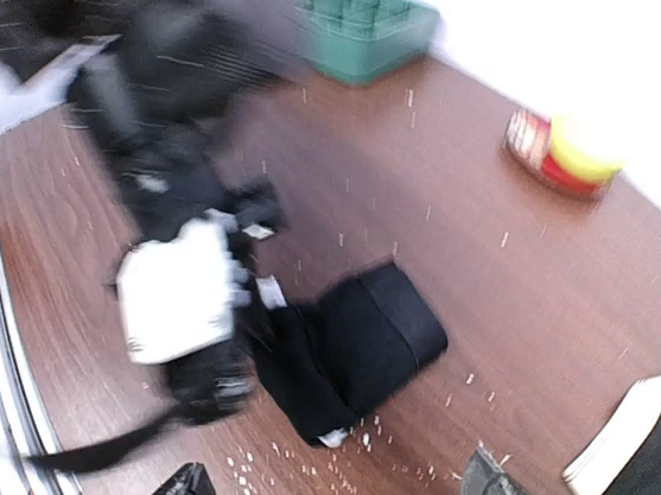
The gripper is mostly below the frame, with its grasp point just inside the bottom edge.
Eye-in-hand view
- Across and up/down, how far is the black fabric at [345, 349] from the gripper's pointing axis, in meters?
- Right by 0.007 m and down by 0.071 m.
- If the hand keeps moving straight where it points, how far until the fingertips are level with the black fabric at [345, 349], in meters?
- 0.163 m.
